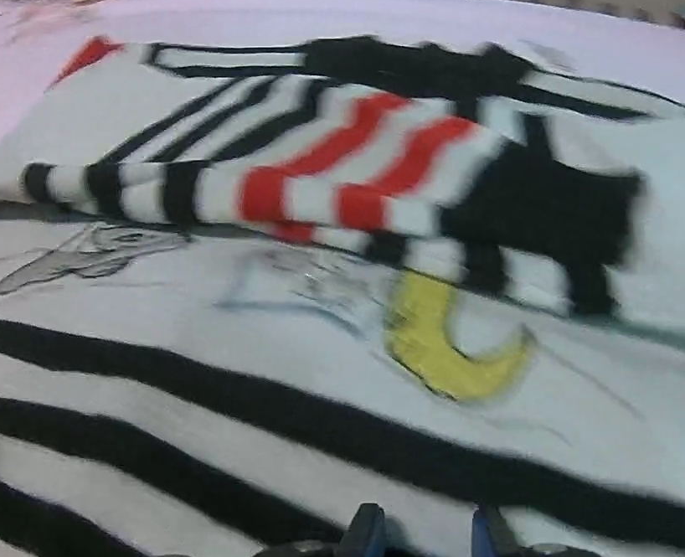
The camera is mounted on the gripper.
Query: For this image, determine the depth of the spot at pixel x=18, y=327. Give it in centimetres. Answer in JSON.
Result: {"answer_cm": 22}
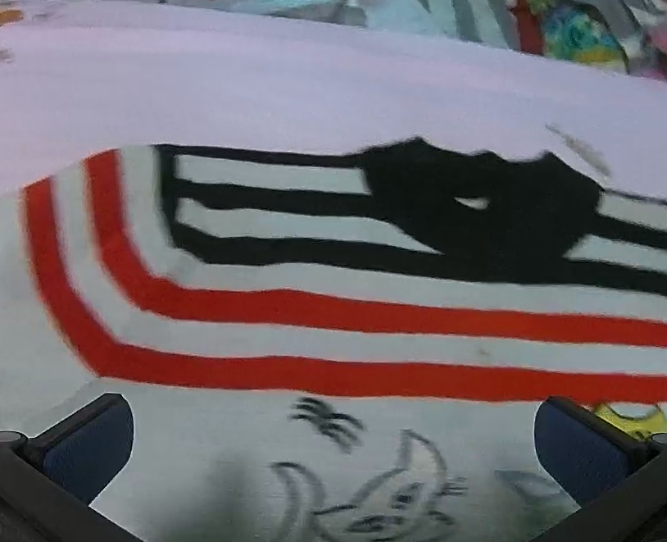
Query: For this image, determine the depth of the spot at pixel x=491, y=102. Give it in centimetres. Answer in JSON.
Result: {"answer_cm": 44}
